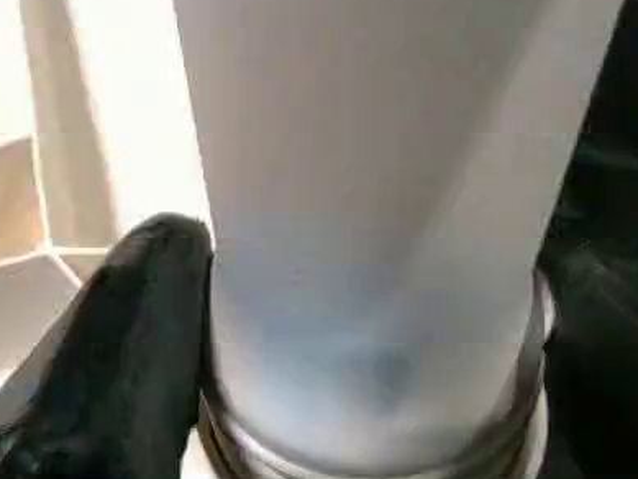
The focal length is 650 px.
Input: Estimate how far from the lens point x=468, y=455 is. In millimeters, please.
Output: 85
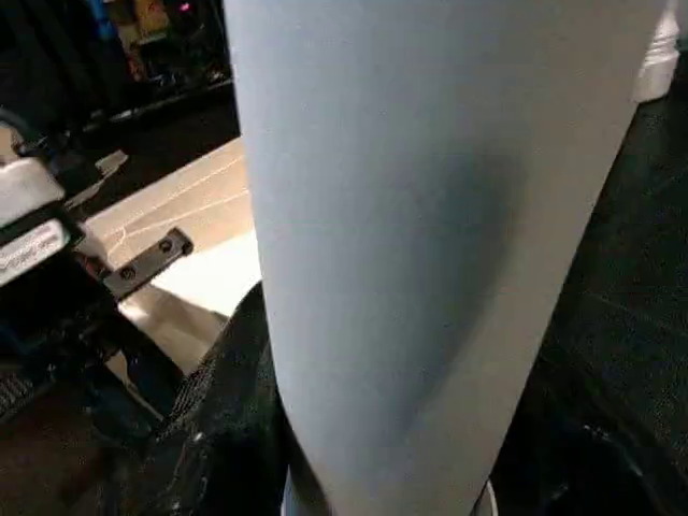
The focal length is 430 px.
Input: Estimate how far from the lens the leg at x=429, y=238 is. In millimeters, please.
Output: 49
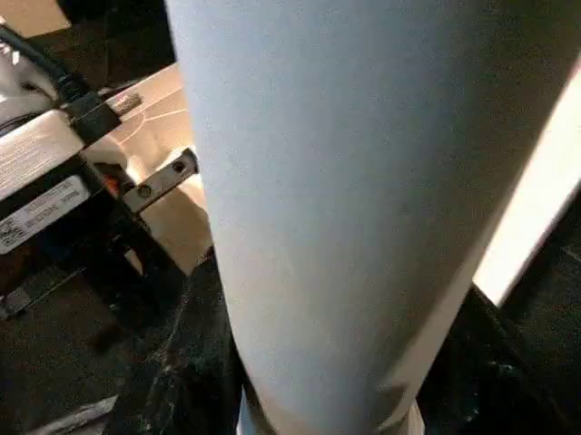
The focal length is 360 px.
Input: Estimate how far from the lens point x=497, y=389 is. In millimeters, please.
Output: 64
